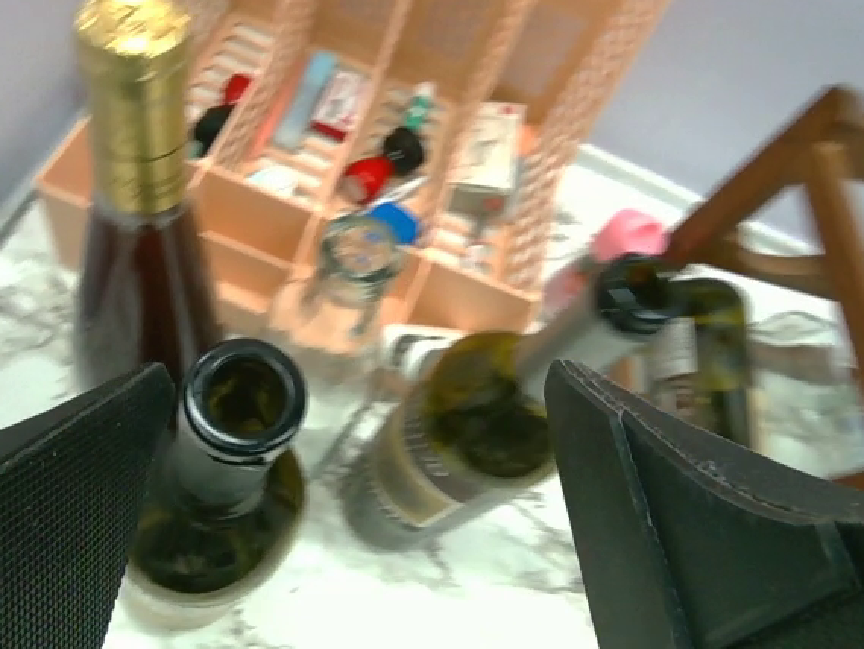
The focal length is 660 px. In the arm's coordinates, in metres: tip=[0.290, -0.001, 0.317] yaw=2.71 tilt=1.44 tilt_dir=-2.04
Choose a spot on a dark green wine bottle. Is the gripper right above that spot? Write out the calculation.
Dark green wine bottle: at (697, 360)
Going straight down, the gripper lands at: (280, 500)
Offset right in the image ~ 0.316 m
Offset up in the image ~ 0.152 m
Image right, in the arm's axes = (cos(yaw), sin(yaw)) = (cos(2.71), sin(2.71)) = (-0.908, 0.418)
Image up, in the arm's axes = (-sin(yaw), cos(yaw)) = (-0.418, -0.908)
Move = offset right * image right + offset up * image up = 0.316 * (-0.908, 0.418) + 0.152 * (-0.418, -0.908) = (-0.350, -0.006) m
Target = tip + move = (0.290, -0.001) + (-0.350, -0.006) = (-0.060, -0.007) m
Distance to move = sqrt((-0.350)**2 + (-0.006)**2) = 0.350 m
Lined up (within 0.02 m)? 0.350 >= 0.02, so no
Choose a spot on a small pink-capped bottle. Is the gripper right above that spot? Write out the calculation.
Small pink-capped bottle: at (630, 234)
Going straight down, the gripper lands at: (280, 500)
Offset right in the image ~ 0.237 m
Offset up in the image ~ 0.215 m
Image right, in the arm's axes = (cos(yaw), sin(yaw)) = (cos(2.71), sin(2.71)) = (-0.908, 0.418)
Image up, in the arm's axes = (-sin(yaw), cos(yaw)) = (-0.418, -0.908)
Move = offset right * image right + offset up * image up = 0.237 * (-0.908, 0.418) + 0.215 * (-0.418, -0.908) = (-0.305, -0.096) m
Target = tip + move = (0.290, -0.001) + (-0.305, -0.096) = (-0.015, -0.097) m
Distance to move = sqrt((-0.305)**2 + (-0.096)**2) = 0.320 m
Lined up (within 0.02 m)? 0.320 >= 0.02, so no
